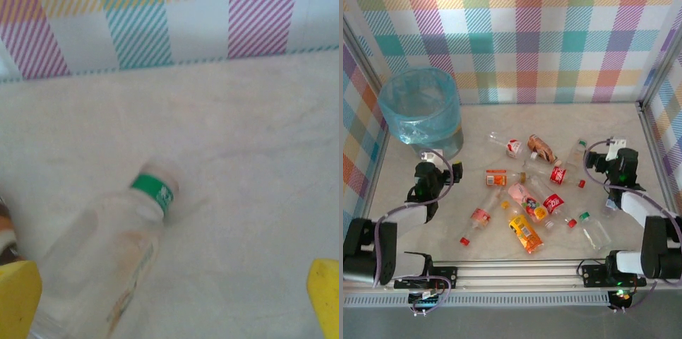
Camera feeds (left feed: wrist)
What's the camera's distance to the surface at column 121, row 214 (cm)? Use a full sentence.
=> The surface at column 121, row 214 lies at roughly 21.7 cm from the camera.
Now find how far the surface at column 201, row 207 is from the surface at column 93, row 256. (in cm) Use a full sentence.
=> The vector from the surface at column 93, row 256 to the surface at column 201, row 207 has a length of 10.6 cm.
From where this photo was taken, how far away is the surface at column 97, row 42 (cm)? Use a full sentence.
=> The estimated depth of the surface at column 97, row 42 from the camera is 42.8 cm.
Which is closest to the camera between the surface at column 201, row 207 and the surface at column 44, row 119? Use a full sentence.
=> The surface at column 201, row 207 and the surface at column 44, row 119 differ in depth, and the closer of them is the surface at column 201, row 207.
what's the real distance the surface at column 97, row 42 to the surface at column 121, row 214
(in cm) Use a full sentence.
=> The direct distance between the surface at column 97, row 42 and the surface at column 121, row 214 works out to 32.3 cm.
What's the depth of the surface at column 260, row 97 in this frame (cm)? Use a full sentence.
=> The depth of the surface at column 260, row 97 is 34.5 cm.
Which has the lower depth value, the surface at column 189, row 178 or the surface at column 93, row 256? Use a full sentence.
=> Depth-wise, of the surface at column 189, row 178 and the surface at column 93, row 256, the nearer is the surface at column 93, row 256.
